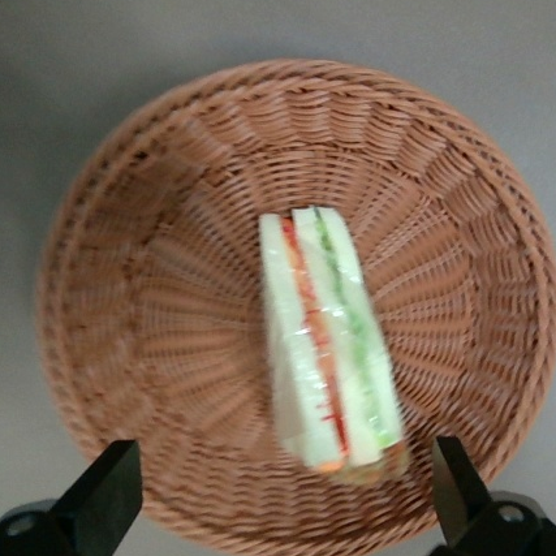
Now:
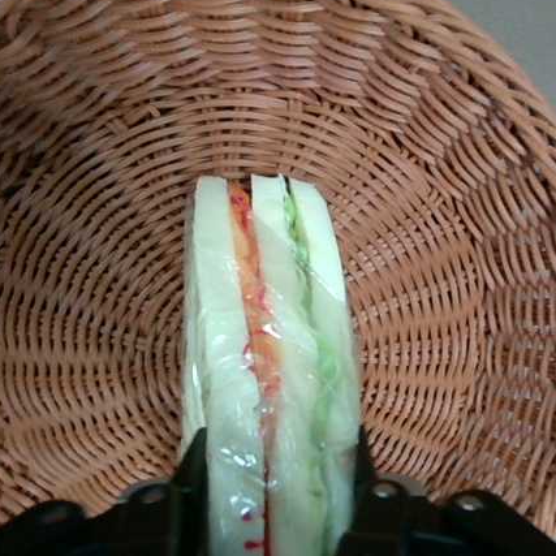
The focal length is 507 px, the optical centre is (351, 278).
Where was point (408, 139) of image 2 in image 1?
[400, 164]
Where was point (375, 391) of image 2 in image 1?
[401, 338]
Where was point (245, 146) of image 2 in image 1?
[291, 187]
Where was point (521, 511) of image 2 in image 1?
[510, 405]
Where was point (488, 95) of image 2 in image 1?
[445, 136]
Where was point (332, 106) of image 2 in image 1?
[345, 149]
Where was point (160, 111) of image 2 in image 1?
[233, 173]
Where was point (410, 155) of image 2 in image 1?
[403, 173]
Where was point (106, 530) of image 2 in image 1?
on the gripper
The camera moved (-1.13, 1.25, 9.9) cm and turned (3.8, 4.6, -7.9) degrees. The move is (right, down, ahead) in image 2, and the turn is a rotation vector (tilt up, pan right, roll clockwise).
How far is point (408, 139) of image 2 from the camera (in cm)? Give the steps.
In image 1: (400, 164)
Lens distortion: small
Without the rotation = (400, 164) rotated by (-3.8, -4.6, 7.9) degrees = (372, 204)
Shift in y = 204 - 139 = 65 px
Pixels from centre = 204 - 278 = -74 px
Depth = (focal length * move down - pixels from centre * move ahead) / shift = (507 * 1.25 - (-74) * 9.9) / 65 = (633.75 - (-732.6)) / 65 = 1366.35 / 65 = 21.0 cm
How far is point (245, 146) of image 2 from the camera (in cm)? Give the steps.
In image 1: (291, 187)
Lens distortion: small
Without the rotation = (291, 187) rotated by (-3.8, -4.6, 7.9) degrees = (261, 210)
Shift in y = 210 - 146 = 64 px
Pixels from centre = 210 - 278 = -68 px
Depth = (focal length * move down - pixels from centre * move ahead) / shift = (507 * 1.25 - (-68) * 9.9) / 64 = (633.75 - (-673.2)) / 64 = 1306.95 / 64 = 20.4 cm
